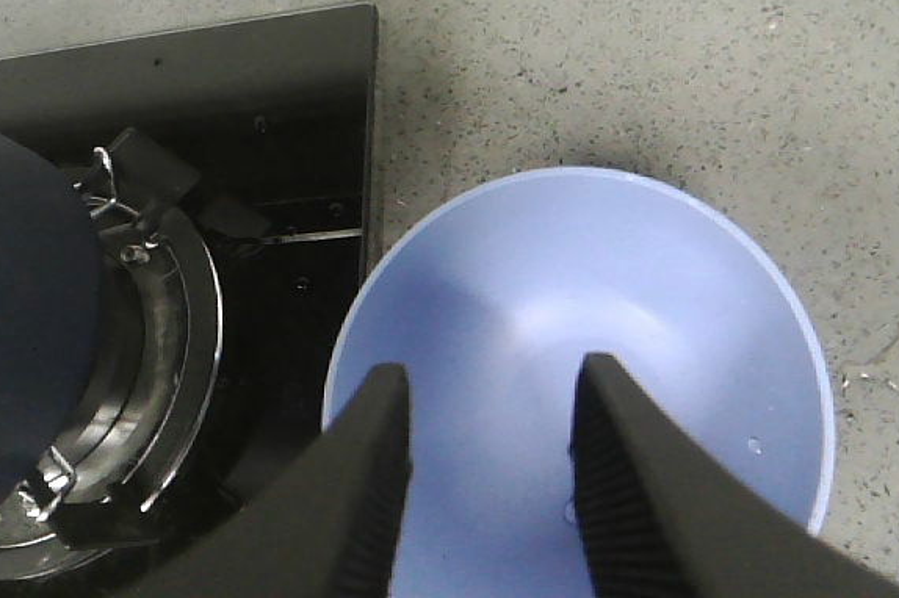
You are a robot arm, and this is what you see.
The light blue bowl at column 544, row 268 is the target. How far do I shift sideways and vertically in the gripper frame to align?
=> right: 20 mm, then down: 53 mm
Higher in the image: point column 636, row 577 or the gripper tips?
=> the gripper tips
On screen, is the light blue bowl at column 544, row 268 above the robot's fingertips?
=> yes
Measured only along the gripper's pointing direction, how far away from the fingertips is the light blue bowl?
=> 163 mm
